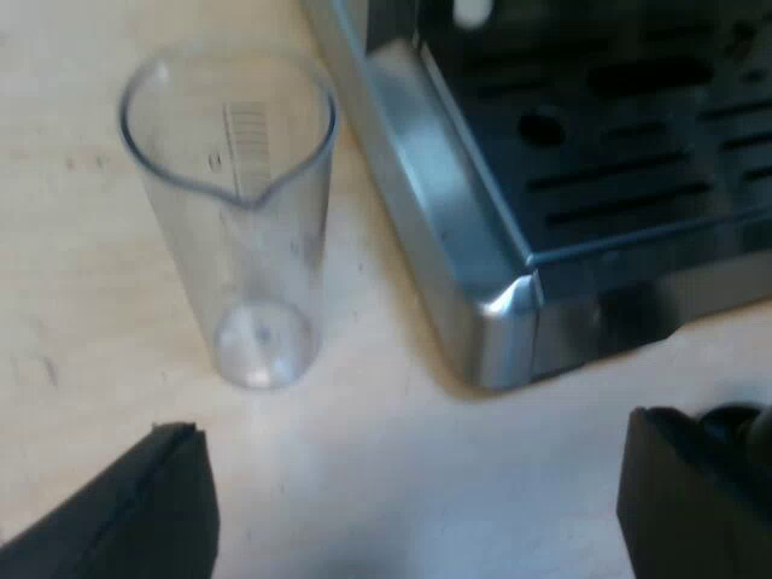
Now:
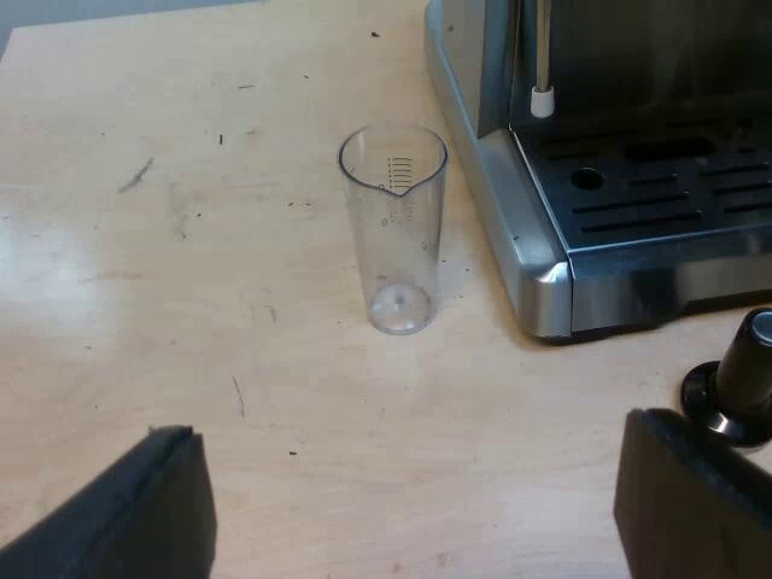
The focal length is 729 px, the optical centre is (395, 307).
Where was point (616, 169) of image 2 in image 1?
[581, 111]
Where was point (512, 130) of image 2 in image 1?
[420, 42]
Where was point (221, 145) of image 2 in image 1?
out of view
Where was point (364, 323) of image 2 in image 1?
[206, 374]
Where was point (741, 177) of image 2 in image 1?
[755, 121]
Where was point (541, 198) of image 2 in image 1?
[475, 164]
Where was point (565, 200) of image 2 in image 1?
[513, 168]
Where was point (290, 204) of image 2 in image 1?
[68, 164]
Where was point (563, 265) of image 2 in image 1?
[523, 284]
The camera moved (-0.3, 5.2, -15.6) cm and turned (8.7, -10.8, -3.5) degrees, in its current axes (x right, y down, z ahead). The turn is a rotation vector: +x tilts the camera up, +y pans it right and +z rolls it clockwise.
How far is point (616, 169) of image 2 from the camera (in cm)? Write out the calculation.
In image 1: (581, 111)
Lens distortion: small
Without the rotation = (581, 111) rotated by (-8.7, 10.8, 3.5) degrees = (738, 233)
Disparity in x = 738 − 616 = 122 px
Pixels from centre = 738 − 395 = 343 px
Depth = (focal length × move right − pixels from centre × move ahead) / disparity = (729 × (-0.3) − 343 × (-15.6)) / 122 = (-218.7 − (-5350.8)) / 122 = 5132.1 / 122 = 42.1 cm
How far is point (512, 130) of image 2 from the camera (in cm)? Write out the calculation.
In image 1: (420, 42)
Lens distortion: small
Without the rotation = (420, 42) rotated by (-8.7, 10.8, 3.5) degrees = (569, 163)
Disparity in x = 569 − 512 = 57 px
Pixels from centre = 569 − 395 = 174 px
Depth = (focal length × move right − pixels from centre × move ahead) / disparity = (729 × (-0.3) − 174 × (-15.6)) / 57 = (-218.7 − (-2714.4)) / 57 = 2495.7 / 57 = 43.8 cm
